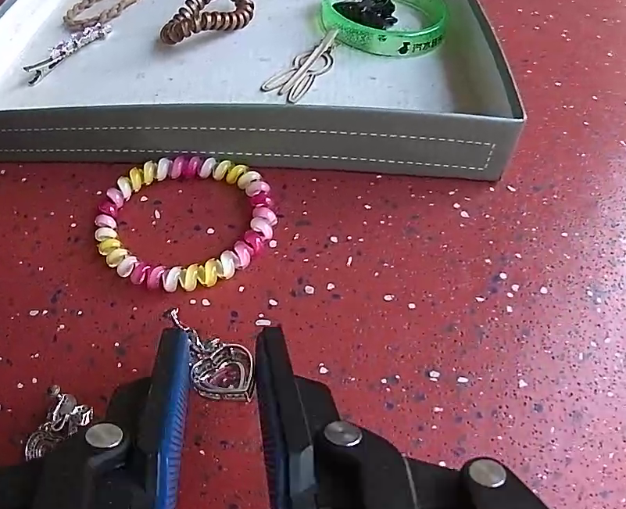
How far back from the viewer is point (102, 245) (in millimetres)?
171

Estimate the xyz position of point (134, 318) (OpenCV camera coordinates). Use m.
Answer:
(-0.064, 0.024, 0.165)

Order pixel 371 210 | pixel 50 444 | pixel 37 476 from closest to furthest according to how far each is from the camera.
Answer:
pixel 37 476 → pixel 50 444 → pixel 371 210

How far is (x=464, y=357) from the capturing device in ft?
0.53

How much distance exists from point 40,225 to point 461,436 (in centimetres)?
18.7

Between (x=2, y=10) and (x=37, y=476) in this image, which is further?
(x=2, y=10)

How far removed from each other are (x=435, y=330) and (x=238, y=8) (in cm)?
20.7

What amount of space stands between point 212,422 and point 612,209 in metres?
0.20

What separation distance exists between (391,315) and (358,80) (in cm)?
12.3

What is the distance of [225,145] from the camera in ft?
0.62

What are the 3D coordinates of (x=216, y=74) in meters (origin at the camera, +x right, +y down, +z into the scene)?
(-0.047, -0.092, 0.231)

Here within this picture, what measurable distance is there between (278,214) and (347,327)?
0.178ft

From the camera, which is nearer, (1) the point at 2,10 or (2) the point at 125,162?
(2) the point at 125,162

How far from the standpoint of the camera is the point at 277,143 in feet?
0.61

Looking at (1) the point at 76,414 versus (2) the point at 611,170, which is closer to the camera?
(1) the point at 76,414

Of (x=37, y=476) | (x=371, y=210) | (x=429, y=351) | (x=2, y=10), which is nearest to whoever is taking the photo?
(x=37, y=476)

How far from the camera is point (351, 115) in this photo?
0.17 metres

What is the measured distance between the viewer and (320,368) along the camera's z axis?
158 mm

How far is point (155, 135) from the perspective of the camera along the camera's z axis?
7.27 inches

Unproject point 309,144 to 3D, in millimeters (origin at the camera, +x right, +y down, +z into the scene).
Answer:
(-1, -43, 187)

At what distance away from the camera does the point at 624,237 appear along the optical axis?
18.8cm

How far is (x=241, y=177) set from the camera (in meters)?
0.19

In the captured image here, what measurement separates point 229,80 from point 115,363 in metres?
0.15
